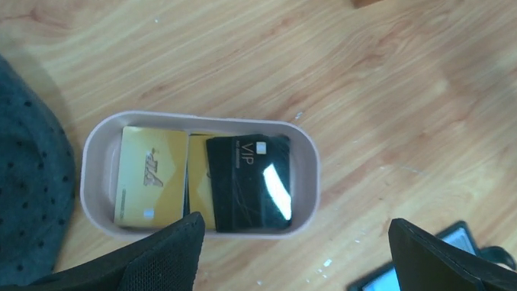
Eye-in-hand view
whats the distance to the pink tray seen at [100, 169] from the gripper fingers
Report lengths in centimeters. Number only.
21.2
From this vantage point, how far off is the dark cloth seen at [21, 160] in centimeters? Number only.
25.1
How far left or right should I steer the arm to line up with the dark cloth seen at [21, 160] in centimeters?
left: 21.4
